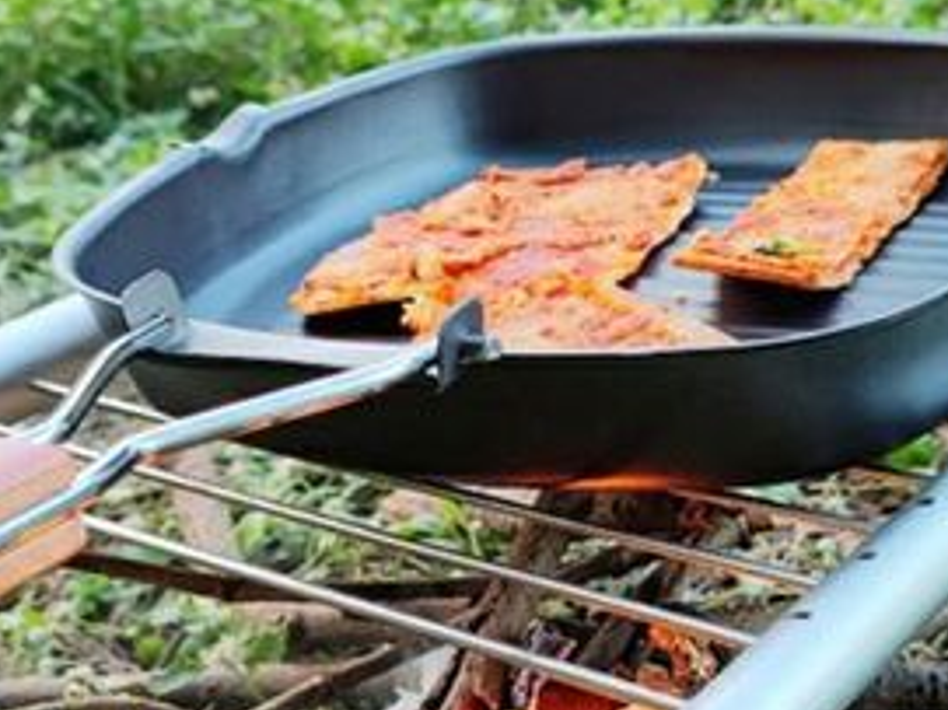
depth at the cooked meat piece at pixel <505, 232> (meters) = 0.648
